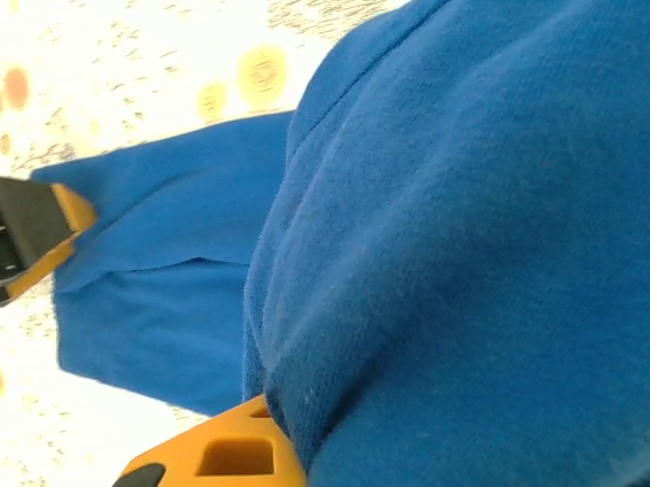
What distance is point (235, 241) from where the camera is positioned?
11.24 inches

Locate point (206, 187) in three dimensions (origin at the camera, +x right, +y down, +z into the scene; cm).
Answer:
(-7.7, -3.6, 29.2)

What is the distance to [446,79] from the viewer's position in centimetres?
6.8

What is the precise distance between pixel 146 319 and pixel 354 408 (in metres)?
0.314

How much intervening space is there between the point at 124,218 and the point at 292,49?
6.58 inches

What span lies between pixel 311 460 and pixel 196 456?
1.7 cm

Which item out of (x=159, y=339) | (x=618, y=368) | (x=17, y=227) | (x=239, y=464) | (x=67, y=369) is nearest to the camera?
(x=618, y=368)

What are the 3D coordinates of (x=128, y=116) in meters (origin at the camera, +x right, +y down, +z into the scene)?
(-0.146, -0.094, 0.330)

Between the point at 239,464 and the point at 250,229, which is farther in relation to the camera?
the point at 250,229

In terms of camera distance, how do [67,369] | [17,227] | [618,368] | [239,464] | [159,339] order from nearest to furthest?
[618,368]
[239,464]
[17,227]
[159,339]
[67,369]

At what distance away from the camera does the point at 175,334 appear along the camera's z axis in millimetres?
329

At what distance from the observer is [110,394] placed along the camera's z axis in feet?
1.249

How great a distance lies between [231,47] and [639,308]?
280 mm

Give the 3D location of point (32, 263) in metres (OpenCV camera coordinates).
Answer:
(-0.181, 0.012, 0.274)

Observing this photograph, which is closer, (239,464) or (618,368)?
(618,368)

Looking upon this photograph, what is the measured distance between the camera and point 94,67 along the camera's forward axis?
341 millimetres

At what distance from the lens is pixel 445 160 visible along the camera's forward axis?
61 mm

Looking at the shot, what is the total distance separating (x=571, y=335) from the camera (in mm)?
54

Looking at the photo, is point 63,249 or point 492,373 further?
point 63,249

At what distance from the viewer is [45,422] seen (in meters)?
0.436

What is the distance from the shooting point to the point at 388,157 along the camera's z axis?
6.7 cm

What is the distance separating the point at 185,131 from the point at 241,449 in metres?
0.271

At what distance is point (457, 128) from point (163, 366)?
32.7cm
